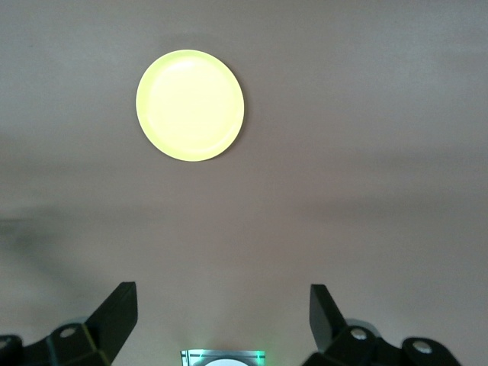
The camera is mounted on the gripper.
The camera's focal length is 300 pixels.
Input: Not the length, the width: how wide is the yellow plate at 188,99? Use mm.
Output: 186mm.
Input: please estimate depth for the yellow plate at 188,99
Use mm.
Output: 513mm.
